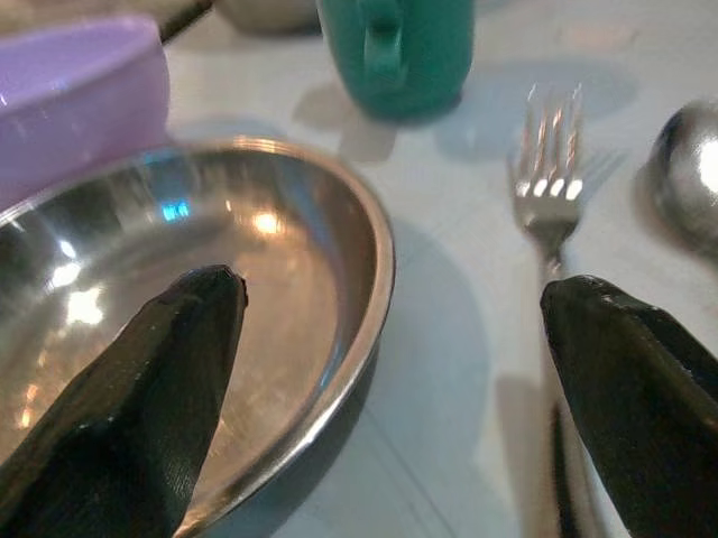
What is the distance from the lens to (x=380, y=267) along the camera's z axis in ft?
0.391

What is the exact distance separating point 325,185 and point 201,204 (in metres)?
0.065

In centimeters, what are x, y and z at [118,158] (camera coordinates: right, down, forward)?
(-11.2, -5.0, 20.9)

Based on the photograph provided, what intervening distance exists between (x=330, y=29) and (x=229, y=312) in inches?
6.32

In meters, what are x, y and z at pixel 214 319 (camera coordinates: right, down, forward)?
(-0.027, 0.010, 0.084)

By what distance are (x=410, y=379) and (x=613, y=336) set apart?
6.8 centimetres

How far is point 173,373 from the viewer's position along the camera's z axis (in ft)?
0.221

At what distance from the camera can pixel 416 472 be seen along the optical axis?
0.379 feet

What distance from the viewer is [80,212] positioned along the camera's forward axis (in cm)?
18.5

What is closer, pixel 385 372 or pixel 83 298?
pixel 385 372

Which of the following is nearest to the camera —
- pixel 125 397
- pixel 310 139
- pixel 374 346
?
pixel 125 397

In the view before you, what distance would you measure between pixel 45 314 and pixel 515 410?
174 millimetres

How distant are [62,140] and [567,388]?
199 millimetres

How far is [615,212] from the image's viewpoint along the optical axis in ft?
0.536

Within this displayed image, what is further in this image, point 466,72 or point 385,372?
point 466,72

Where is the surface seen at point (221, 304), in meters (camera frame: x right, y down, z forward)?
(-0.027, 0.007, 0.088)

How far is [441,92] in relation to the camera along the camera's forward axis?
227 millimetres

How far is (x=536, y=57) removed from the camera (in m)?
0.262

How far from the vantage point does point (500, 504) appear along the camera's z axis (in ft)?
0.351

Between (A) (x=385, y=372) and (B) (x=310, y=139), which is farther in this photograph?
(B) (x=310, y=139)

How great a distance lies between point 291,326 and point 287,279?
22mm

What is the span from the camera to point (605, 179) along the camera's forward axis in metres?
0.175

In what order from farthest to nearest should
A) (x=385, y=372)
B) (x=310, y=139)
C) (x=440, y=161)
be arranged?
1. (x=310, y=139)
2. (x=440, y=161)
3. (x=385, y=372)
